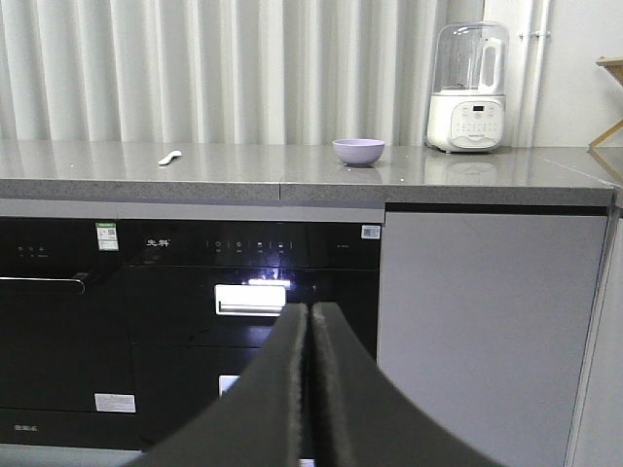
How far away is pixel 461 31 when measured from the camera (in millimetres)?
1410

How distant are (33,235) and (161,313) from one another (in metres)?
0.335

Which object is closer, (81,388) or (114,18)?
(81,388)

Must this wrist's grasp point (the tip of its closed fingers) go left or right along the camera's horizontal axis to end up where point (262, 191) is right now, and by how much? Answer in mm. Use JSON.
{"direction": "left", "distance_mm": 104}

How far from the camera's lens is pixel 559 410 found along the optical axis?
45.83 inches

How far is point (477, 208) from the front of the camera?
102.8 cm

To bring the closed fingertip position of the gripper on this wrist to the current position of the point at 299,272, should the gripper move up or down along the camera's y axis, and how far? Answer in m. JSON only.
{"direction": "down", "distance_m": 0.095}

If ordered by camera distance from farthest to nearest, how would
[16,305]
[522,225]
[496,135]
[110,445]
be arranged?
1. [496,135]
2. [110,445]
3. [16,305]
4. [522,225]

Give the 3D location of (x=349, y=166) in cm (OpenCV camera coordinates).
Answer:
(9.8, -13.0, 121.7)

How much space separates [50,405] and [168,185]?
0.680m

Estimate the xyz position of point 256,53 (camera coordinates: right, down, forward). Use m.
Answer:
(-0.178, -0.545, 1.597)

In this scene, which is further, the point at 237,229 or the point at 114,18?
the point at 114,18

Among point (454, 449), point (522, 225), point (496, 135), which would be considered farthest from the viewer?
point (496, 135)

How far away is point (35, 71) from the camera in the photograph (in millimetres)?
1683

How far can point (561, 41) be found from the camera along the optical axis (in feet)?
4.918

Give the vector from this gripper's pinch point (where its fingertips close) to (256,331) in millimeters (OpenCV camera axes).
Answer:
(-129, 238, 1031)

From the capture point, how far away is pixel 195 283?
3.688 feet

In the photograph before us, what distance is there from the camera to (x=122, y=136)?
168.8 centimetres

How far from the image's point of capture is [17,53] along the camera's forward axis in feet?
5.403

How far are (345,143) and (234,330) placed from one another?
55.2 cm

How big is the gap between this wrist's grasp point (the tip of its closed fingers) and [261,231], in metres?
0.965

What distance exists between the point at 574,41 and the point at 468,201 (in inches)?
33.45

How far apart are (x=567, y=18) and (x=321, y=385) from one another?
1.713 metres

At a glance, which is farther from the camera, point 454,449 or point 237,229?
point 237,229

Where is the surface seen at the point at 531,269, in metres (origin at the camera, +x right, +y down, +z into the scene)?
(0.479, 0.110, 1.061)

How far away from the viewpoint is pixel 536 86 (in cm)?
152.5

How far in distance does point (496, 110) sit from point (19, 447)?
1589mm
